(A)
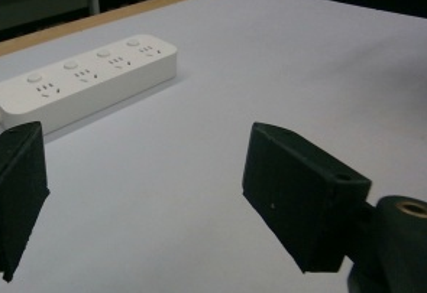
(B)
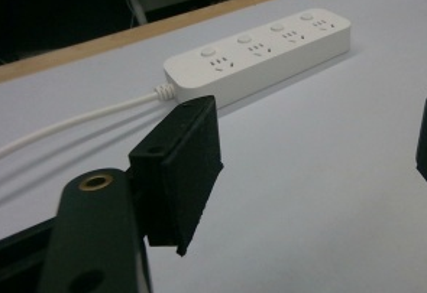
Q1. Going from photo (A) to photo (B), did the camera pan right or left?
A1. Left.

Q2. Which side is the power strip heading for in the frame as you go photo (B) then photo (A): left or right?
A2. Left.

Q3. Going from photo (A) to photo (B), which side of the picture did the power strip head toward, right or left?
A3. Right.

